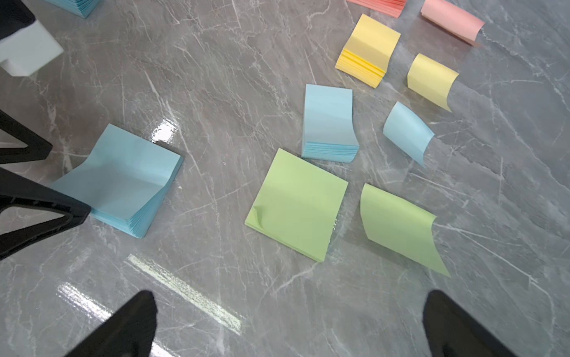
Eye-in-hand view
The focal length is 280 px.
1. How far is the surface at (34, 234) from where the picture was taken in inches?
7.5 inches
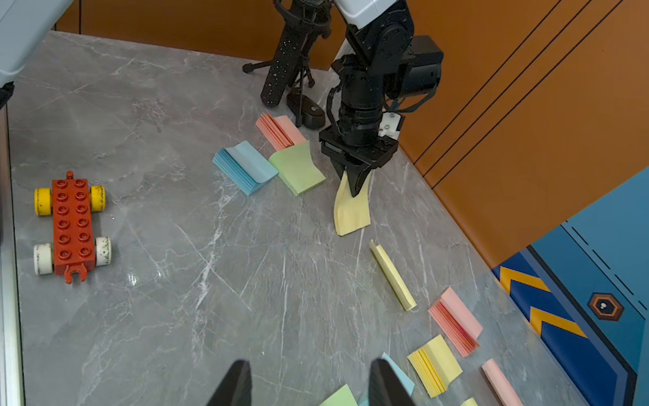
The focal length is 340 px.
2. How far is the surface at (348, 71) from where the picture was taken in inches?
16.3 inches
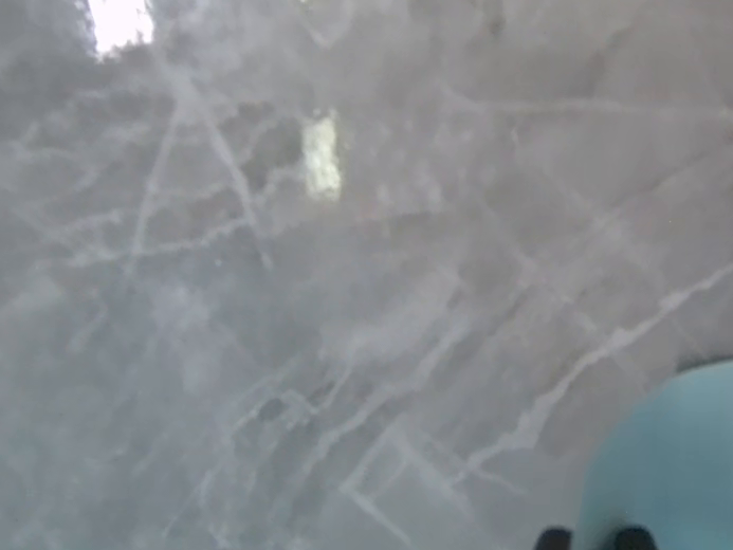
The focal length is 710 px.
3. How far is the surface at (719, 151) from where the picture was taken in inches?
2.9 inches
